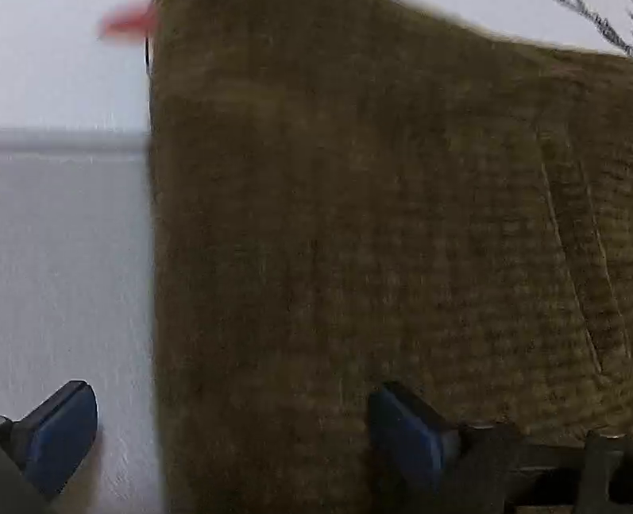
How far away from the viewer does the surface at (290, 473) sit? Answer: Roughly 15 cm
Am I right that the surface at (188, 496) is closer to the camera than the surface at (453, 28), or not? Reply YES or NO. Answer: YES
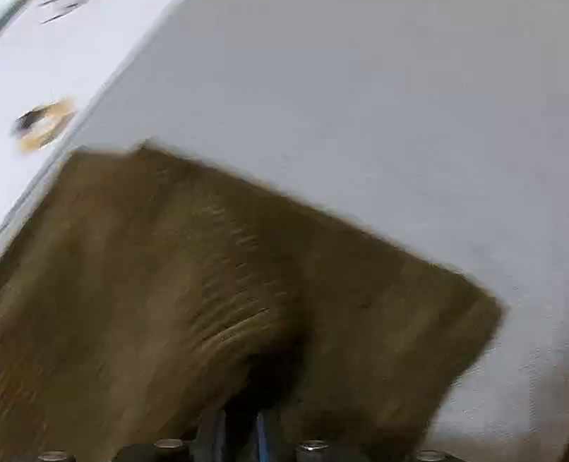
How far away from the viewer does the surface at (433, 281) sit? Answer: Roughly 22 cm
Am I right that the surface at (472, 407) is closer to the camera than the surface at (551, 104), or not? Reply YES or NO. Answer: YES
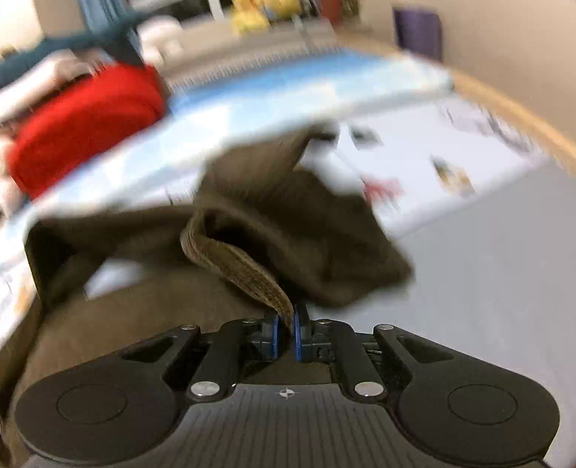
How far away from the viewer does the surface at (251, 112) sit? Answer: Roughly 65 cm
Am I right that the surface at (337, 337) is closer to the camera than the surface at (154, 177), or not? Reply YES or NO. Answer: YES
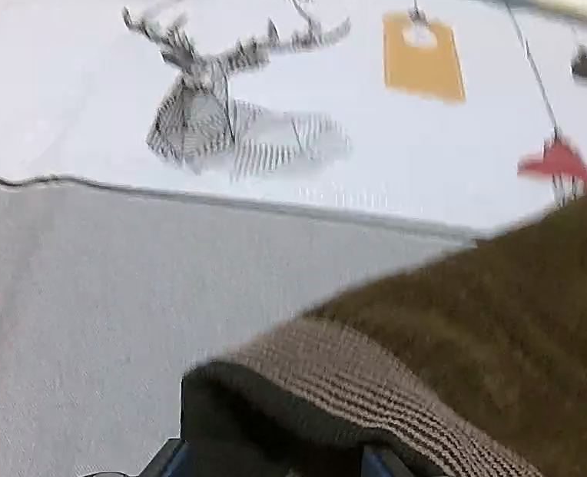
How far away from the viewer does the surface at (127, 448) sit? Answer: Roughly 22 cm
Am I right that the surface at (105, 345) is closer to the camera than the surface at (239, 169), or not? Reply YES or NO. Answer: YES
